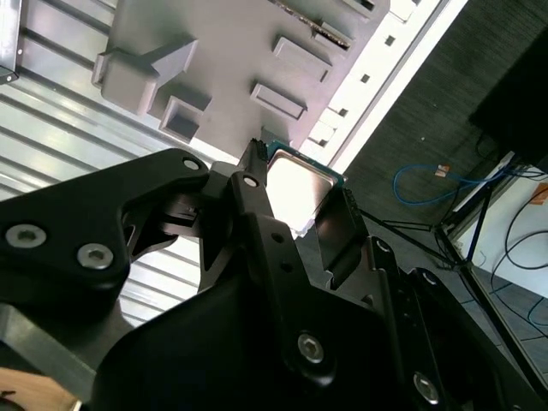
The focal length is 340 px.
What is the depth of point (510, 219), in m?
1.275
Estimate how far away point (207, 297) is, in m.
0.072
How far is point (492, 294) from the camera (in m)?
1.666
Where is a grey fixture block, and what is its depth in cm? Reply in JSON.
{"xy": [288, 51], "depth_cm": 31.2}
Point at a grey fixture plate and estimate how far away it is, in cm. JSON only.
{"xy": [238, 33], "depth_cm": 31.5}
